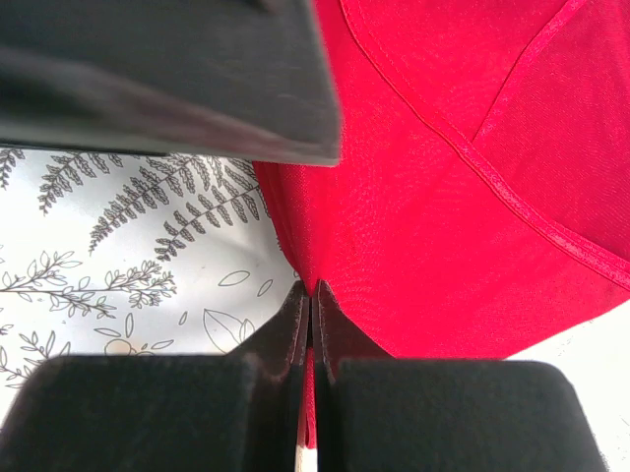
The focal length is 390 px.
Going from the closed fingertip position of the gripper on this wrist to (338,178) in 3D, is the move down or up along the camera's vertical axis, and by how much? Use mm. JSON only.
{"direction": "up", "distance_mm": 42}

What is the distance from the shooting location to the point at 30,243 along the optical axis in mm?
122

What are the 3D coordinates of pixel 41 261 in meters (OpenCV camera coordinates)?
(-0.089, 0.007, 0.125)

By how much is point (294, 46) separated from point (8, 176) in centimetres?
10.2

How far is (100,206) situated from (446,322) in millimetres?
160

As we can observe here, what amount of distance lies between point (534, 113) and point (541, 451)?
0.632ft

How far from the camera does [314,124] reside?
3.03 inches

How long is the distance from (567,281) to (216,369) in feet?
0.777

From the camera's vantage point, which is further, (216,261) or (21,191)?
(216,261)

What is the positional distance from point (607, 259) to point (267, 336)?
0.221 meters

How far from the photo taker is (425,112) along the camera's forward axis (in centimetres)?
15.8

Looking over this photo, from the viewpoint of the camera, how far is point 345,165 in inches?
5.78

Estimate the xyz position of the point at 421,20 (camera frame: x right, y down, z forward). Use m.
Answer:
(0.041, -0.084, 0.146)

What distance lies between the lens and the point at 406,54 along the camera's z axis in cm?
14.7

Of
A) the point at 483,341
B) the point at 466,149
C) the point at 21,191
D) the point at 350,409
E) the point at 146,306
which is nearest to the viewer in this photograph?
the point at 350,409

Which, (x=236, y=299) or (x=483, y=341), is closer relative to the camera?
(x=236, y=299)

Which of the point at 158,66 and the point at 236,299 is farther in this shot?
the point at 236,299

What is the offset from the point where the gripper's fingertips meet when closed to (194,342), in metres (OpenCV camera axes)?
(-0.047, 0.022, 0.004)

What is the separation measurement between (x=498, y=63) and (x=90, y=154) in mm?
165

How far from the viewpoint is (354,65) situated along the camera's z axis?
0.456ft

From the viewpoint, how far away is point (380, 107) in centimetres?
14.9

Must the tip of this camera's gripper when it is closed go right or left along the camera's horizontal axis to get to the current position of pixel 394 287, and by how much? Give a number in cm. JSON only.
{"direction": "right", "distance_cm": 3.7}

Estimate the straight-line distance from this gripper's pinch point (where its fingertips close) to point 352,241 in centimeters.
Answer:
2.6

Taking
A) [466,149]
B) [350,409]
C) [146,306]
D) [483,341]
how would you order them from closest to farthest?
[350,409]
[146,306]
[466,149]
[483,341]

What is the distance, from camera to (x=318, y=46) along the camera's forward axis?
0.073 m

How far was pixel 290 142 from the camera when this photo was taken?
7.1cm

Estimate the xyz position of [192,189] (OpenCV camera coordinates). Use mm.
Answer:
(-44, -18, 137)
